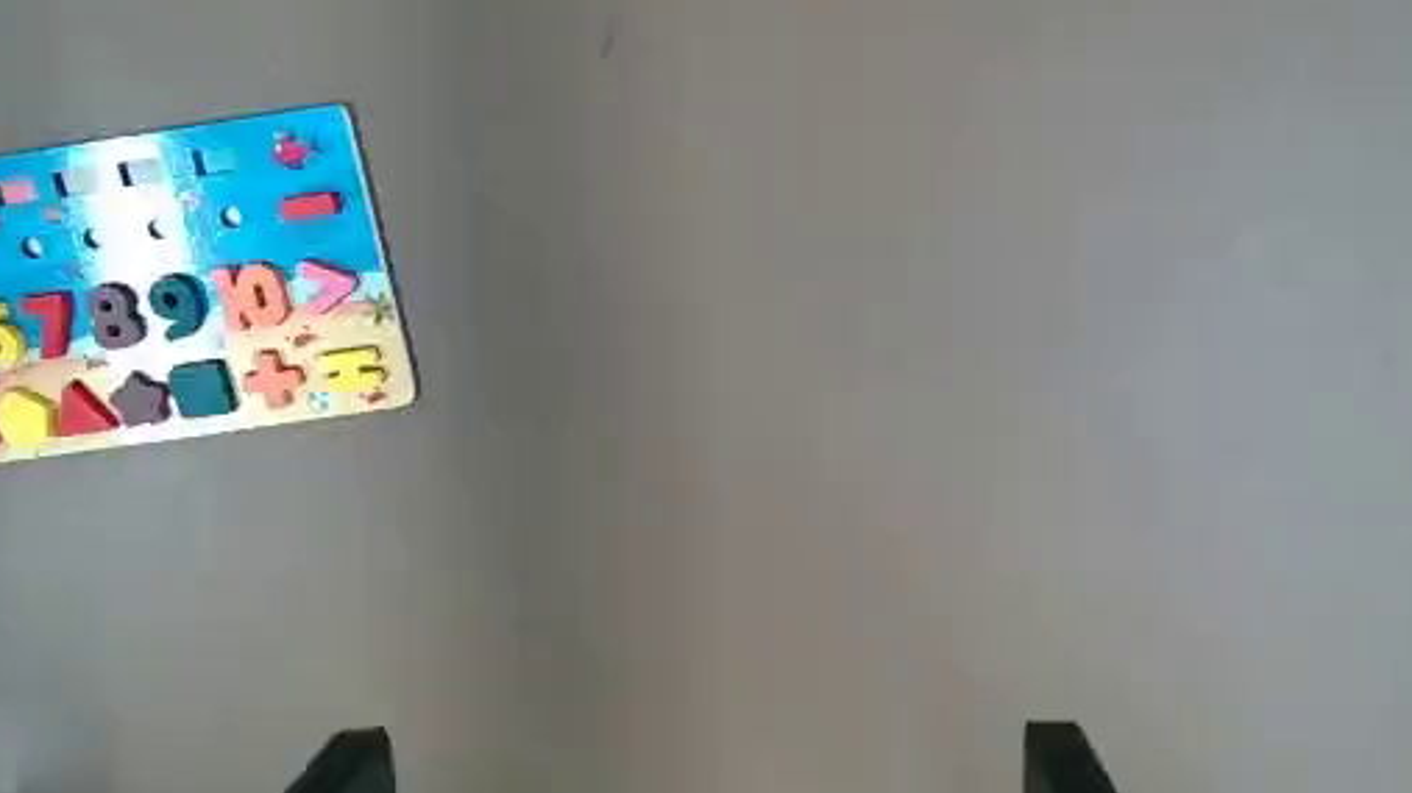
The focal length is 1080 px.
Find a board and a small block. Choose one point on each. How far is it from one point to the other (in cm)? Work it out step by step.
Board: at (165, 285), depth: about 61.9 cm
Small block: at (201, 388), depth: about 63.6 cm
Gap in the image plane: about 6.1 cm
Depth gap = 63.6 - 61.9 = 1.7 cm
Distance = sqrt(gap in the image plane^2 + depth gap^2) = sqrt(6.1^2 + 1.7^2) = 6.3 cm
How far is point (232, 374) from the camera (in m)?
0.63
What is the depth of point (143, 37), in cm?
59.0
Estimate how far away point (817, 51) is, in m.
0.59
